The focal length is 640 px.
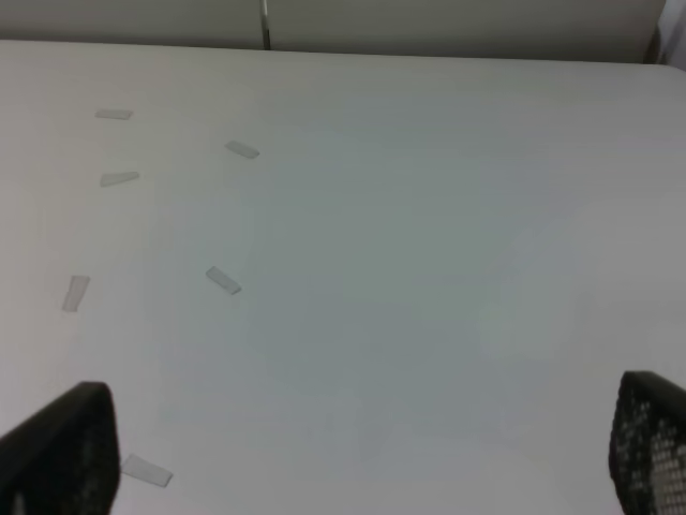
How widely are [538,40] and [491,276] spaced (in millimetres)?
348

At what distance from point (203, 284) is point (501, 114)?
1.085 feet

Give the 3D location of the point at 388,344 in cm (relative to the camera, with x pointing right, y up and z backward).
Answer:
(3.1, -5.4, -41.8)

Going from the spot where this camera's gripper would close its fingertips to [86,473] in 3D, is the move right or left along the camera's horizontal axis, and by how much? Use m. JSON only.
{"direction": "left", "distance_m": 0.045}

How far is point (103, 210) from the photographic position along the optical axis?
1.662ft

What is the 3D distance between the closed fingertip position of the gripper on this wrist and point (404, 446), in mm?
278

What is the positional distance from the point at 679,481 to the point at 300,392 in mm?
312

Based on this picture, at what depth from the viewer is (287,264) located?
0.471m

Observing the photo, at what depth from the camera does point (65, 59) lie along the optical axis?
0.665m

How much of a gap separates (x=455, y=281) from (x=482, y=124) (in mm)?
198

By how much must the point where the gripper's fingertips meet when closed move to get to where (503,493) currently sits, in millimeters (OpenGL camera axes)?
(87, -100, -248)

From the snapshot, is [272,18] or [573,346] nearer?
[573,346]

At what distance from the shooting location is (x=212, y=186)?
530 millimetres

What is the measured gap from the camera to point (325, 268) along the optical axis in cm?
46.9

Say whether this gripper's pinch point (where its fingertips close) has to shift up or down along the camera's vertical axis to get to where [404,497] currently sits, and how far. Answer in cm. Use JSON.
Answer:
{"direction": "down", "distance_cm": 10.1}

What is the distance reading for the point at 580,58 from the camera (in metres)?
0.710

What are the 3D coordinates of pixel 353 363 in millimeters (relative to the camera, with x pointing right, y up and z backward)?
(8, -65, -415)

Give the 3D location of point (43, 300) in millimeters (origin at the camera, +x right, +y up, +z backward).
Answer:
(-203, -27, -446)

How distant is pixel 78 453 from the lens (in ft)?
0.334

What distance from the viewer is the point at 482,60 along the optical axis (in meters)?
0.671

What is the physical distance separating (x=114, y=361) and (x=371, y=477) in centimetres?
17.9

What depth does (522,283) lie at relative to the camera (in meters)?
0.468

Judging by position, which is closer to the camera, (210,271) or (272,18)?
(210,271)

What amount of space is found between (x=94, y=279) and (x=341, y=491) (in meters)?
0.231

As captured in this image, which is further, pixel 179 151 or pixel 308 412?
pixel 179 151
